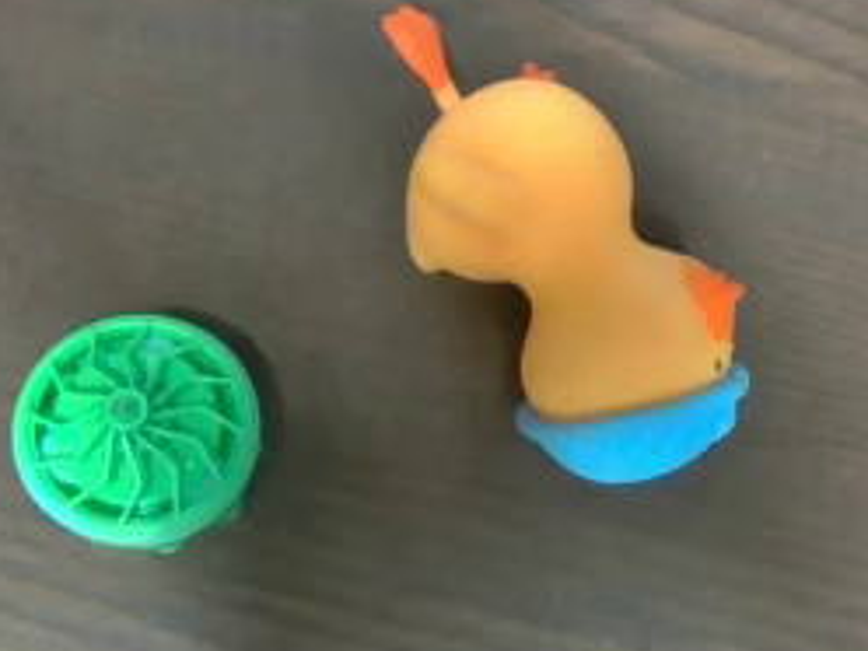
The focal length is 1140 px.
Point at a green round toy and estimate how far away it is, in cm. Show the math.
Position in the image: (138, 400)
Opposite edges: (15, 406), (256, 454)
Span in the image = sqrt((256 - 15)^2 + (454 - 406)^2) = 246 px
Real span: about 5.1 cm
Distance from the camera = focal length * real span / span in the image = 1140 * 5.1 / 246 = 23.6 cm
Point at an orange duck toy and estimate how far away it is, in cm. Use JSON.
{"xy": [519, 187], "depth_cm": 25.0}
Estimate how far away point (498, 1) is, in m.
0.315
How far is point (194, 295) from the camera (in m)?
0.281
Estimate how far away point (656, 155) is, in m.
0.312
